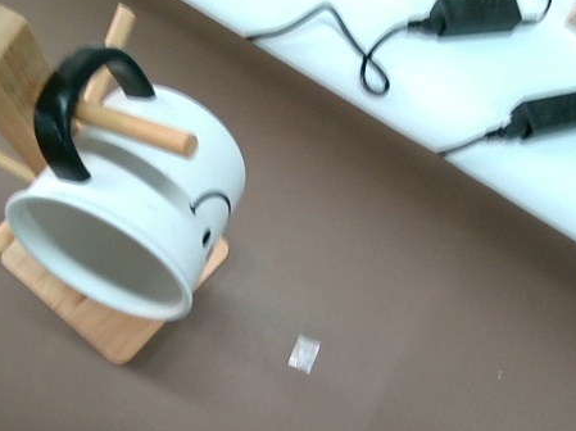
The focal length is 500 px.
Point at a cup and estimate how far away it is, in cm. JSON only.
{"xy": [128, 219], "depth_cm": 20.3}
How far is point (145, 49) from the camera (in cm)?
54.9
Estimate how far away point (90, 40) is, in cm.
54.1
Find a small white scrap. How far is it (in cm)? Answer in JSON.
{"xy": [307, 354], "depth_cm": 50.6}
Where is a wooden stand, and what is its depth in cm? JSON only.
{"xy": [109, 327], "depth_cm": 47.0}
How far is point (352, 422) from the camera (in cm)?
49.8
